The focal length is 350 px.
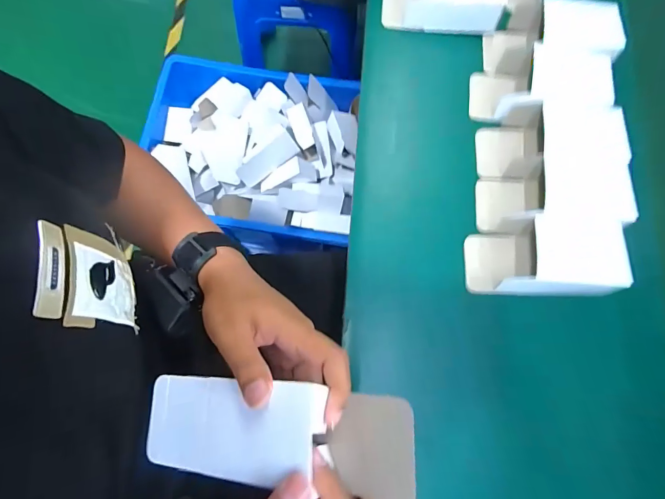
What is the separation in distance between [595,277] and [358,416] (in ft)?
0.904

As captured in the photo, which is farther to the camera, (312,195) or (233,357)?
(312,195)

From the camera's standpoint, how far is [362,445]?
0.785 feet

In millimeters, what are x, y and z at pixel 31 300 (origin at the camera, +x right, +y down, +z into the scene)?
(-169, 29, 198)

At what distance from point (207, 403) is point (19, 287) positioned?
13.9cm

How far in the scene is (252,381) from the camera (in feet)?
0.755

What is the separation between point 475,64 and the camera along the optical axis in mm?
452

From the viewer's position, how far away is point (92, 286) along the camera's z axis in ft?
0.796

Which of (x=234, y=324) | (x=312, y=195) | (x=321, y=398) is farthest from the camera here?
(x=312, y=195)

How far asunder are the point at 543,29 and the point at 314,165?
53.0cm

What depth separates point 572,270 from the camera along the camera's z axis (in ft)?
1.155

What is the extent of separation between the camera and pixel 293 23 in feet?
2.910

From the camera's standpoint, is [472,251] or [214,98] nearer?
[472,251]

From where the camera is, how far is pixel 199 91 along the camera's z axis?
902mm

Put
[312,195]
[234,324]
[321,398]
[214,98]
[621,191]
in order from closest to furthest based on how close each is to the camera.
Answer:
[321,398], [234,324], [621,191], [312,195], [214,98]

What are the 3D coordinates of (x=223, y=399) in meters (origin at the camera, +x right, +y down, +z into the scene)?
(-0.079, 0.109, 0.256)

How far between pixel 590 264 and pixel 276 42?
1.416 meters

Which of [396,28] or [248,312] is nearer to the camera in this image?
[248,312]

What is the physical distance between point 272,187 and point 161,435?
618mm

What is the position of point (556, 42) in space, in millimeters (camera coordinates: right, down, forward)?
(259, -239, 407)

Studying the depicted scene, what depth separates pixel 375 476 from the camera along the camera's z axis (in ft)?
0.747

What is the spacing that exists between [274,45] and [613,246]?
1419 mm

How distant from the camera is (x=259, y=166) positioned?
0.778 m
